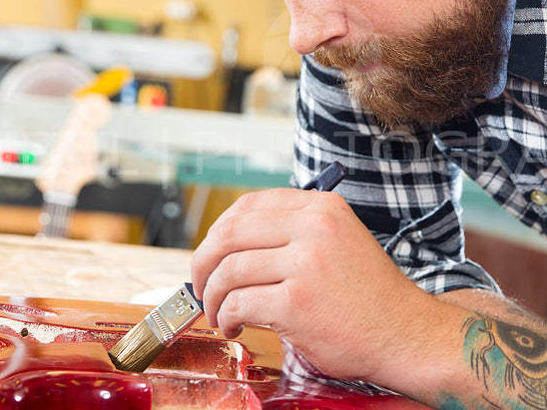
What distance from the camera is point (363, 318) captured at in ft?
2.74

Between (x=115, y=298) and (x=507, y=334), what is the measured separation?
1.52ft

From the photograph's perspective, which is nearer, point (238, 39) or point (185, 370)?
point (185, 370)

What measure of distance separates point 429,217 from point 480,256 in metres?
2.56

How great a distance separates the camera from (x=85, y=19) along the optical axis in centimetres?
470

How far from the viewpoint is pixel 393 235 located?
4.03ft

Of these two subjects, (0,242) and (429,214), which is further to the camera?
(0,242)

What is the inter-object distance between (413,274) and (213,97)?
4.33 meters

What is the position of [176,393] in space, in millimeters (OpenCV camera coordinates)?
(-55, 107, 760)

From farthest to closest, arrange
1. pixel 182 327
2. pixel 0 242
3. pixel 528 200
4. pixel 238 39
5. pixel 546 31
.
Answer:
pixel 238 39, pixel 0 242, pixel 528 200, pixel 546 31, pixel 182 327

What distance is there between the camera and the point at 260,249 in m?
0.85

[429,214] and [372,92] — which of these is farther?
[429,214]

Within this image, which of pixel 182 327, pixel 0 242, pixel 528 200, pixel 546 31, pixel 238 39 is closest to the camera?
pixel 182 327

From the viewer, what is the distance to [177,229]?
3.75 meters

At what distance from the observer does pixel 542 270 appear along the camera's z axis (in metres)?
3.44

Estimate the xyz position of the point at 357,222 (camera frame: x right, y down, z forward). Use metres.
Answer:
(0.06, 0.01, 0.87)

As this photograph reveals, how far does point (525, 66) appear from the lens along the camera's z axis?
0.99 metres

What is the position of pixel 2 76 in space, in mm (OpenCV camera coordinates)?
(-777, -371, 3778)

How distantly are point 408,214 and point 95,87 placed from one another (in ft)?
3.99

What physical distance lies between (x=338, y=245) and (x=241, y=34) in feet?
15.6

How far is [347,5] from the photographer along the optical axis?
97 cm

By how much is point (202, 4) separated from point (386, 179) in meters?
4.40

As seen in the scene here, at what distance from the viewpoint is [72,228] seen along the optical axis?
176 inches
